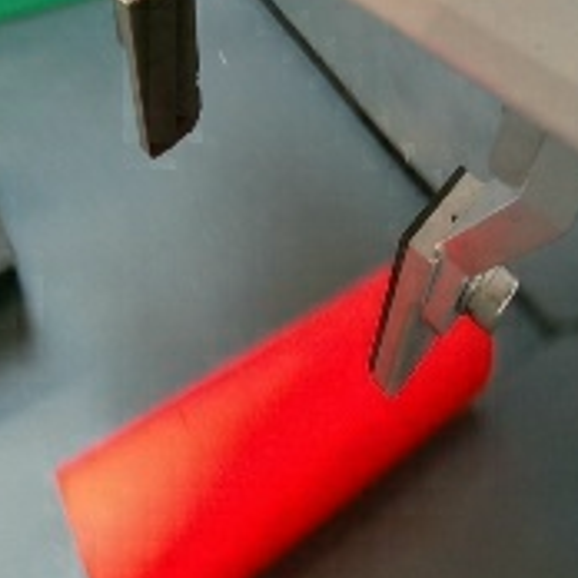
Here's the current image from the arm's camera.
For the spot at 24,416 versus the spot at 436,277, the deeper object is the spot at 24,416.
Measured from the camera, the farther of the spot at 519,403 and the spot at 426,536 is the spot at 519,403.
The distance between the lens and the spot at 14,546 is 17.3 cm.
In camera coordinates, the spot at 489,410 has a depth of 20.8 cm.
